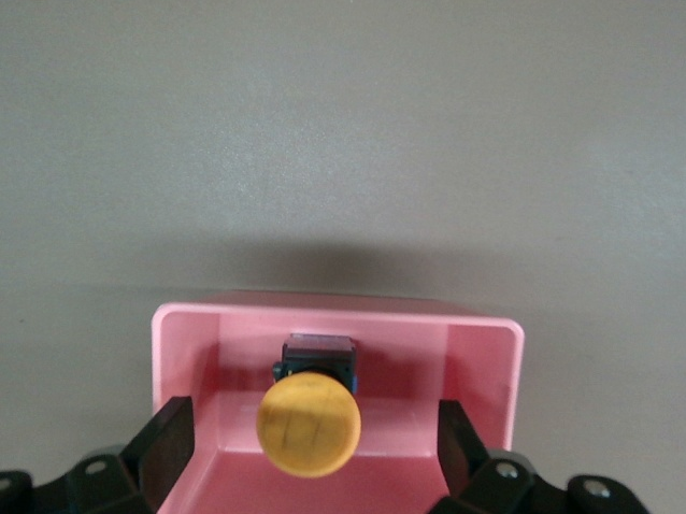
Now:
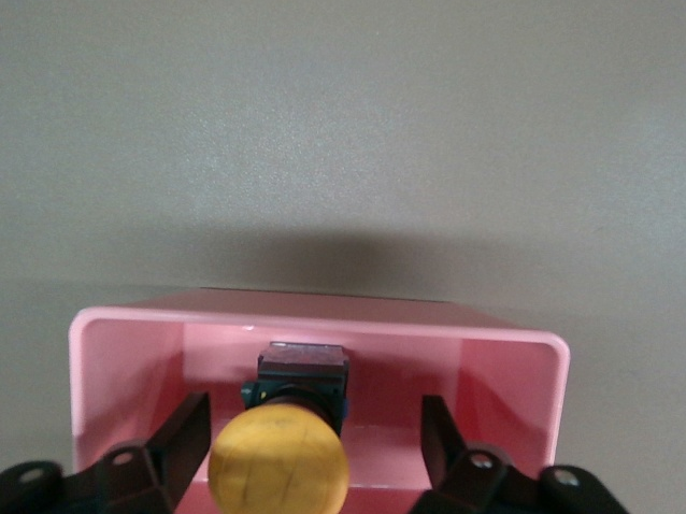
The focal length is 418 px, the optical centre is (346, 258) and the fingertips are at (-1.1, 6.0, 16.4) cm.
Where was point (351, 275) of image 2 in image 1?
[355, 279]
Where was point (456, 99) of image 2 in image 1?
[440, 134]
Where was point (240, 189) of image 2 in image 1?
[265, 209]
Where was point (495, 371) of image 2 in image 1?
[471, 352]
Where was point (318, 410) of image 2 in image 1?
[336, 378]
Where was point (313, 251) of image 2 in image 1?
[325, 259]
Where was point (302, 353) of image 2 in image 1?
[317, 342]
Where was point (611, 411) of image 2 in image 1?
[570, 388]
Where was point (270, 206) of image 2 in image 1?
[290, 223]
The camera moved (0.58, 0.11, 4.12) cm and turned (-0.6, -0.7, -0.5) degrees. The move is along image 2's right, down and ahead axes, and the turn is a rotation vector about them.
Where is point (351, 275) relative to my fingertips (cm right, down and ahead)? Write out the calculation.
Match in image 1: (355, 279)
Lens distortion: small
Without the rotation = (355, 279) rotated by (0.6, 0.7, 0.5) degrees = (360, 275)
Shift in x = 360 − 351 = 9 px, too small to triangulate
Depth by eye ≈ 18.8 cm
Right of the camera = (x − centre x) × depth ÷ focal length = (351 − 346) × 18.8 ÷ 418 = 0.2 cm
Down from the camera = (y − centre y) × depth ÷ focal length = (275 − 258) × 18.8 ÷ 418 = 0.8 cm
Offset = (right, down, depth) − fingertips = (0.2, 0.8, 18.8) − (-1.1, 6.0, 16.4) = (1.3, -5.2, 2.4) cm
Between the fingers? no
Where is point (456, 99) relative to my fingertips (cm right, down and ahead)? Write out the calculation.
Match in image 1: (440, 134)
Lens distortion: small
Without the rotation = (440, 134) rotated by (0.6, 0.7, 0.5) degrees = (447, 130)
Shift in y = 130 − 99 = 31 px
Pixels from centre = 130 − 258 = -128 px
Depth = (focal length × move down − pixels from centre × move ahead) ÷ shift = (418 × 0.11 − (-128) × 4.12) ÷ 31 = (45.98 − (-527.36)) ÷ 31 = 573.34 ÷ 31 = 18.5 cm
Right of the camera = (x − centre x) × depth ÷ focal length = (456 − 346) × 18.5 ÷ 418 = 4.9 cm
Down from the camera = (y − centre y) × depth ÷ focal length = (99 − 258) × 18.5 ÷ 418 = -7.0 cm
Offset = (right, down, depth) − fingertips = (4.9, -7.0, 18.5) − (-1.1, 6.0, 16.4) = (6.0, -13.0, 2.1) cm
Between the fingers? no
